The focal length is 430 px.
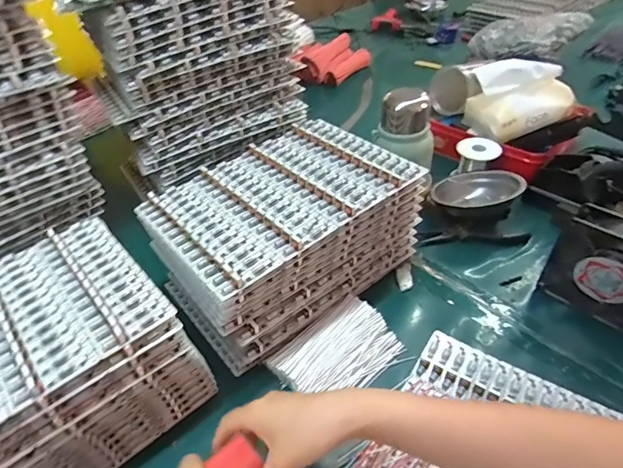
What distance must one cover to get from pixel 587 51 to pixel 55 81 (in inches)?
46.44

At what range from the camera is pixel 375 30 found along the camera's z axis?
130.1 cm

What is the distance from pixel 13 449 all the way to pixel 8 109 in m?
0.41

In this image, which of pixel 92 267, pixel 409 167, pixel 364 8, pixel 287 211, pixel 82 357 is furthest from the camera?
pixel 364 8

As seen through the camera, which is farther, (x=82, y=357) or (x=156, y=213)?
(x=156, y=213)

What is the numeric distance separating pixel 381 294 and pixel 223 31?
0.45 m

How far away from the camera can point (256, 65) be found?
0.70 m

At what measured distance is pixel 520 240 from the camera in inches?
25.86

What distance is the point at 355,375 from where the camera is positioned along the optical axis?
494 mm

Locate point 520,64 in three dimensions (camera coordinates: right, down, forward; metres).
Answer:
(0.337, -0.276, 0.763)

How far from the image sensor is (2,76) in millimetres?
500

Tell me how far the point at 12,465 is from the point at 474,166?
718 millimetres

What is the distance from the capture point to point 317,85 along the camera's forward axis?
105.1 centimetres

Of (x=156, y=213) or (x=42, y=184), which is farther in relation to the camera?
(x=42, y=184)

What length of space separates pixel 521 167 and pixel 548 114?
0.409ft

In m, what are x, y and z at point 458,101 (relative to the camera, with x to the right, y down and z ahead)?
(0.259, -0.237, 0.824)

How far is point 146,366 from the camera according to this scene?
0.38 m

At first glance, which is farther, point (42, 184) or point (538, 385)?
point (42, 184)

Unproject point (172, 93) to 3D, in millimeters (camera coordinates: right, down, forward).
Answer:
(-211, -210, 640)

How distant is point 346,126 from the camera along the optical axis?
42.39 inches

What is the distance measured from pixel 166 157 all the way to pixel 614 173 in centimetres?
64.2

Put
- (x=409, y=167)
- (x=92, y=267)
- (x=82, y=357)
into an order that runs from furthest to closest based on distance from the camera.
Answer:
(x=409, y=167) > (x=92, y=267) > (x=82, y=357)

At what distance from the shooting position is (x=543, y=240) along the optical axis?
67.8cm
